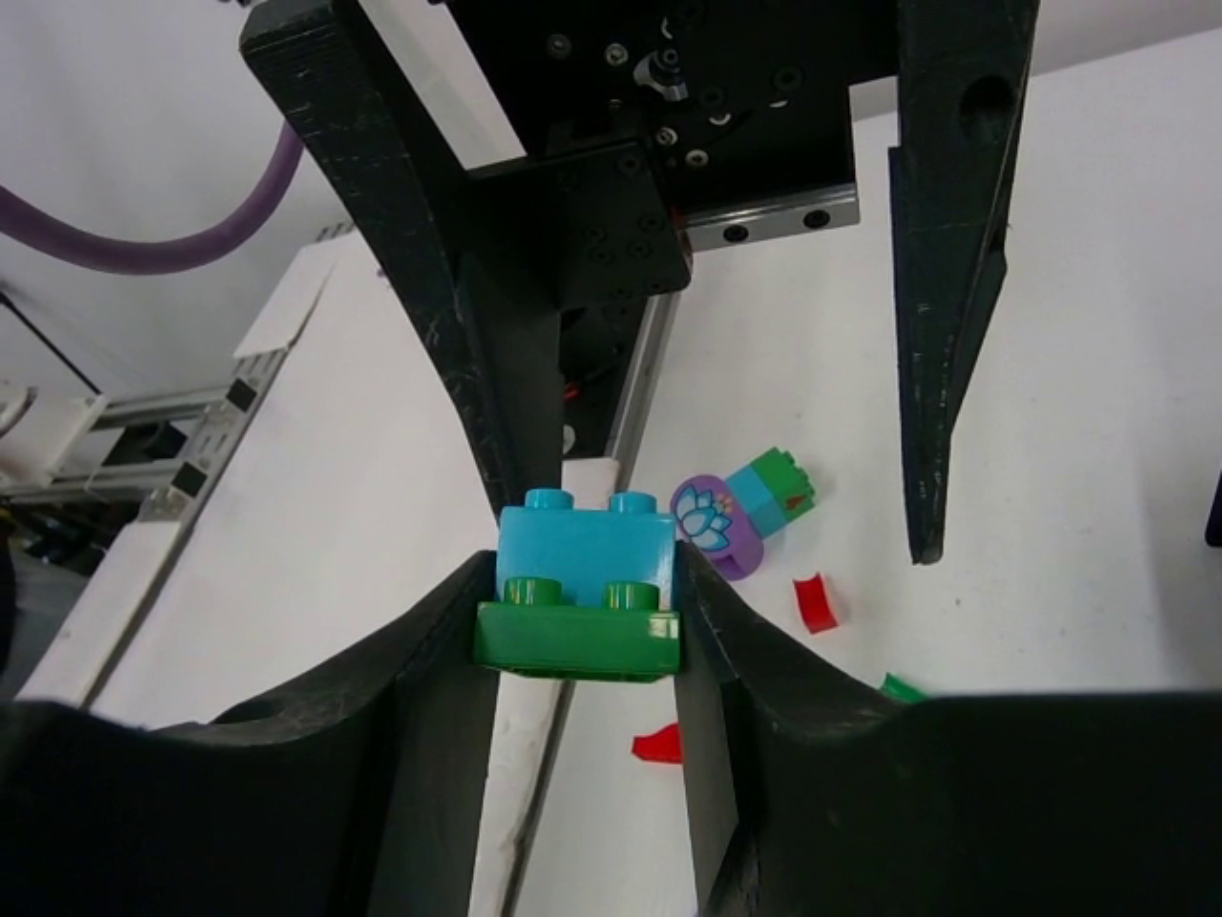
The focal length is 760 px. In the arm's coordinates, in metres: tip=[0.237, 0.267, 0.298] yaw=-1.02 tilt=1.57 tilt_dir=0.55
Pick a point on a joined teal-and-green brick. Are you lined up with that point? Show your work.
Joined teal-and-green brick: pixel (577, 583)
Going straight down, the gripper lands at: (588, 561)
Error right in the picture ≈ 0.004 m
Error up in the picture ≈ -0.013 m
Picture right, in the arm's axes = (cos(yaw), sin(yaw)) = (cos(-1.02), sin(-1.02)) = (0.523, -0.852)
Picture up, in the arm's axes = (-sin(yaw), cos(yaw)) = (0.852, 0.523)
Move = error right * picture right + error up * picture up = 0.004 * (0.523, -0.852) + (-0.013) * (0.852, 0.523) = (-0.009, -0.010) m
Target = tip + move = (0.237, 0.267) + (-0.009, -0.010) = (0.228, 0.257) m
Length of the move = sqrt((-0.009)^2 + (-0.010)^2) = 0.013 m
Lined up (within 0.02 m)? 0.013 < 0.02, so yes
